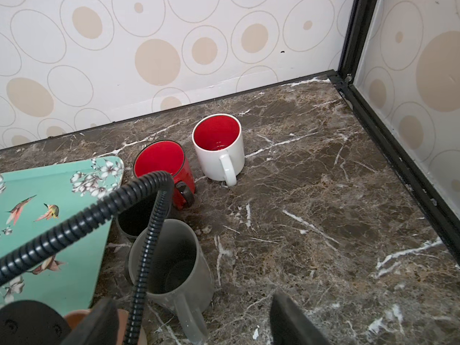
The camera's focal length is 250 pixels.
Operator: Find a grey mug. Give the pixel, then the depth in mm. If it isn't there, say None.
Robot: (170,267), 354 millimeters
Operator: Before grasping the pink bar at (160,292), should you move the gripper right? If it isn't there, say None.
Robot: None
